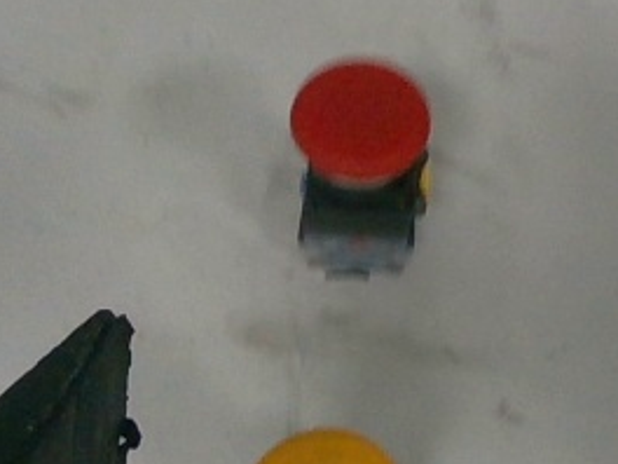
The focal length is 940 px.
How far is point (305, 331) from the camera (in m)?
0.296
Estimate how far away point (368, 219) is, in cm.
27.8
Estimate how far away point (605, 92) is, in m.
0.350
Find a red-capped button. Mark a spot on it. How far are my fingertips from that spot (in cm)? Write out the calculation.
Where the fingertips would meet: at (472, 314), depth ~ 10.0 cm
Red-capped button: at (359, 118), depth ~ 25.2 cm
Forward = object depth - fingertip depth = 25.2 - 10.0 = 15.2 cm
Right of the fingertips ~ -1.9 cm
Down from the fingertips ~ -1.9 cm
Distance = sqrt(forward**2 + right**2 + down**2) = sqrt(15.2**2 + (-1.9)**2 + (-1.9)**2) = 15.4 cm
